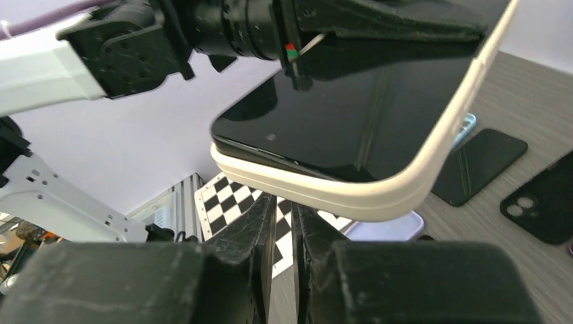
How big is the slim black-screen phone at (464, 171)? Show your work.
Actual size: about 15.0 cm
Opposite edges: (437, 195), (508, 135)
Size in the image = sqrt((508 - 437)^2 + (195 - 135)^2) = 93 px
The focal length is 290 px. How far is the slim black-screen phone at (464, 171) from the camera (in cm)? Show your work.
Depth = focal length * actual size / size in the image = 290 * 15.0 / 93 = 46.8 cm
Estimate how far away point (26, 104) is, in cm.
24.9
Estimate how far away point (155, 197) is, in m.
0.792
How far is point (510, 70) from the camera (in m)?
0.547
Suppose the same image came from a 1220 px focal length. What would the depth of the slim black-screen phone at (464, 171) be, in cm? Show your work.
Depth = focal length * actual size / size in the image = 1220 * 15.0 / 93 = 196.8 cm
